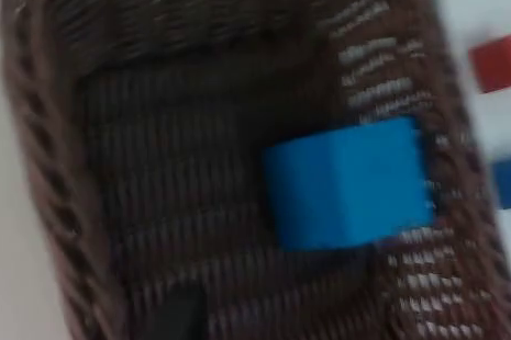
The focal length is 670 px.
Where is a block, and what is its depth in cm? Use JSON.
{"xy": [347, 187], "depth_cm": 27.3}
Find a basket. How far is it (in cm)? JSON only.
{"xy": [318, 17], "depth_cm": 32.8}
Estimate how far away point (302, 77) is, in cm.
33.2
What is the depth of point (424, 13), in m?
0.290
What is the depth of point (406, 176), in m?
0.285
